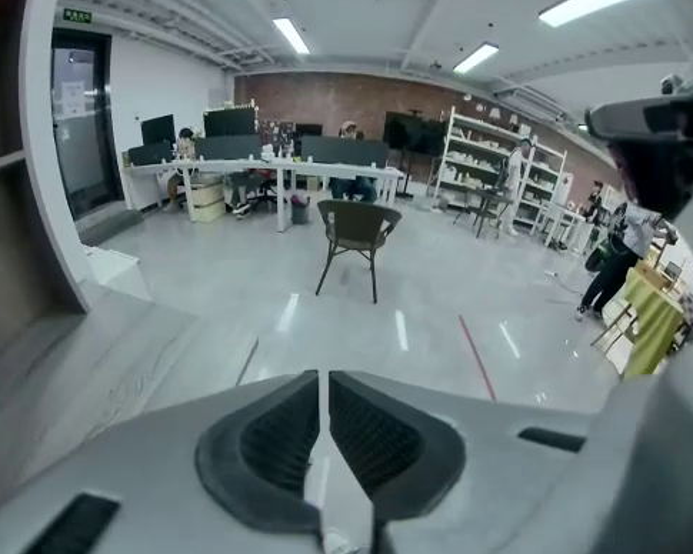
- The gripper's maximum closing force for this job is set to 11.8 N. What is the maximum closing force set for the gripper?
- 11.8 N
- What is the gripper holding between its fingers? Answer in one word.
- Nothing
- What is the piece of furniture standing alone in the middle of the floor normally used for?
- Sitting on
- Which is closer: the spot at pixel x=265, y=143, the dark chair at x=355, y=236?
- The dark chair at x=355, y=236.
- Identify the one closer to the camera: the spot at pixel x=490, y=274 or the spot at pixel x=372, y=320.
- The spot at pixel x=372, y=320.
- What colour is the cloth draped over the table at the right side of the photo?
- Yellow-green
